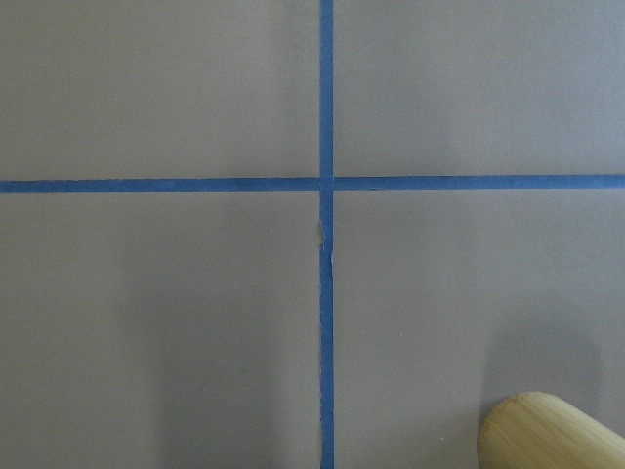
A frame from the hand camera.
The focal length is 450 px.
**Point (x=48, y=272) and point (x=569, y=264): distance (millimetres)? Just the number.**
390

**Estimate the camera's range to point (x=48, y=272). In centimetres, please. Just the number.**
33.9

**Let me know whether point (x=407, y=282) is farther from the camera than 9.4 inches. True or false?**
true

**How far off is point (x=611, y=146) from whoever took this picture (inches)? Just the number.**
13.3

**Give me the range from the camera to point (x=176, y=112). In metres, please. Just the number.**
0.341

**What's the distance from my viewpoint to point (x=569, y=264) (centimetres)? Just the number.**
33.5

